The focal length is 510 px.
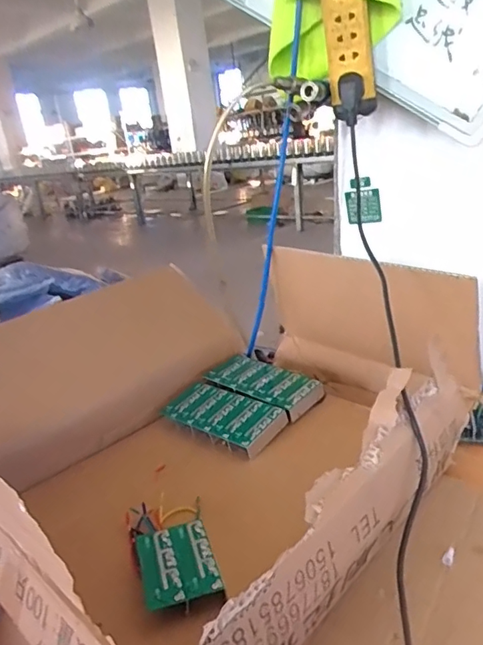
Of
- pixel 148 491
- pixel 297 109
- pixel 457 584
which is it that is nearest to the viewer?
pixel 457 584

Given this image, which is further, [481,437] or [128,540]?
[481,437]

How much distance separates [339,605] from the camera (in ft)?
1.544

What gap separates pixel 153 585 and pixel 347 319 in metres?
0.551

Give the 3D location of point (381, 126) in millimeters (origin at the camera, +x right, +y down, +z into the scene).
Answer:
(218, -304, 788)

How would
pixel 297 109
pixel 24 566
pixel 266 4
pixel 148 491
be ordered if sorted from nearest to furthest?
1. pixel 24 566
2. pixel 148 491
3. pixel 297 109
4. pixel 266 4

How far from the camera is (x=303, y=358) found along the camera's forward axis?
2.936 feet

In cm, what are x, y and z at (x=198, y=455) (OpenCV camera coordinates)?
(-5.5, 16.8, 64.4)

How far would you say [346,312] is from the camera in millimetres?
859

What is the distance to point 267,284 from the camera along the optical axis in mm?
833

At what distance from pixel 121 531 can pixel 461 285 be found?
0.459 m

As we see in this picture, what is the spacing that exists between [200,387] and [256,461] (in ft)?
0.564

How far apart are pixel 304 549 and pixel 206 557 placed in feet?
0.339

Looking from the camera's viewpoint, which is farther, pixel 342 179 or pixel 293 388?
pixel 342 179

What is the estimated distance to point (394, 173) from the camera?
80.9 centimetres

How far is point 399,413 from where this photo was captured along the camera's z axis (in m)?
0.513

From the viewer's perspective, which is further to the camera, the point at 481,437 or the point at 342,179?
the point at 342,179

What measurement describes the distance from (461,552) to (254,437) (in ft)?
0.836

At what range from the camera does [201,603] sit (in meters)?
0.426

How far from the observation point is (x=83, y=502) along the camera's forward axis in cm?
58.0

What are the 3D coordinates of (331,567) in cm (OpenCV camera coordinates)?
(7.5, 20.4, 42.3)

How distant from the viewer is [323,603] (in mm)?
432

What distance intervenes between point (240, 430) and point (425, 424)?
230 mm
